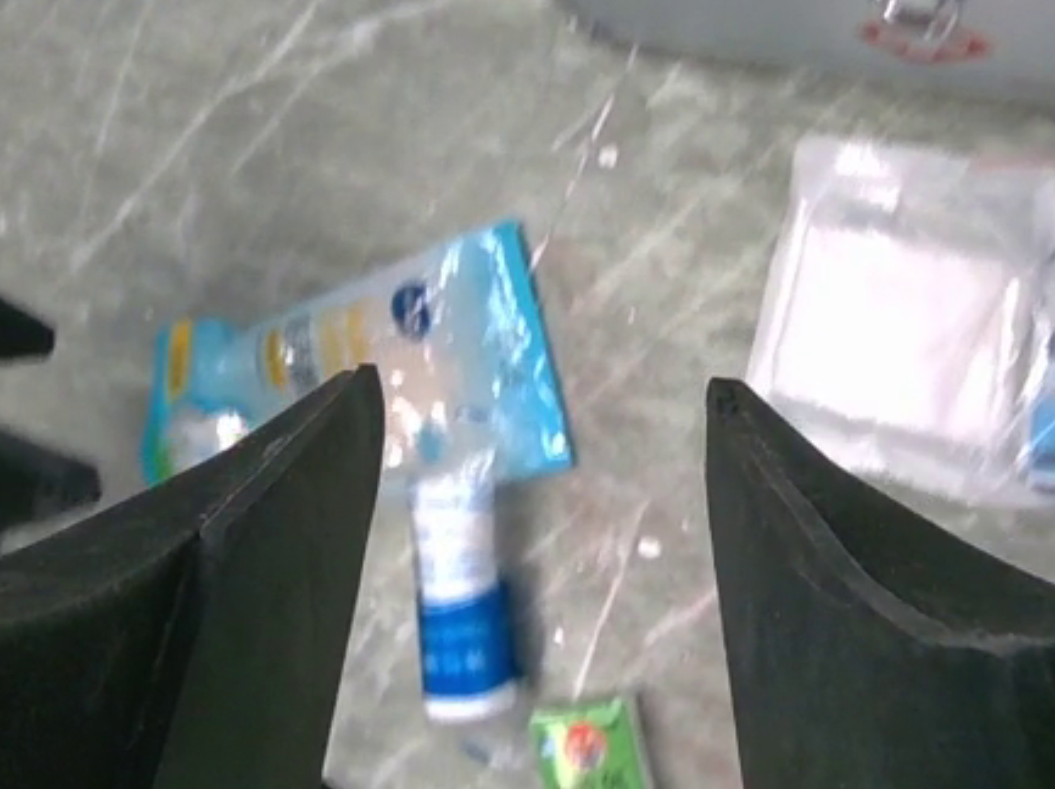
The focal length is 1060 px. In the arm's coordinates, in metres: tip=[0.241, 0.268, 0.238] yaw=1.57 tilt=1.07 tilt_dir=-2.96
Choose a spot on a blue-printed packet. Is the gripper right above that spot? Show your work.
Blue-printed packet: pixel (439, 317)
Spot straight below the gripper: (783, 426)
Offset right in the image ≈ -0.124 m
Offset up in the image ≈ 0.041 m
Image right, in the arm's axes = (cos(yaw), sin(yaw)) = (cos(1.57), sin(1.57)) = (0.001, 1.000)
Image up, in the arm's axes = (-sin(yaw), cos(yaw)) = (-1.000, 0.001)
Move = offset right × image right + offset up × image up = -0.124 × (0.001, 1.000) + 0.041 × (-1.000, 0.001) = (-0.041, -0.124) m
Goal = tip + move = (0.241, 0.268) + (-0.041, -0.124) = (0.200, 0.144) m
Length of the move = √((-0.041)² + (-0.124)²) = 0.131 m
Lined up (within 0.02 m)? 0.131 ≥ 0.02, so no
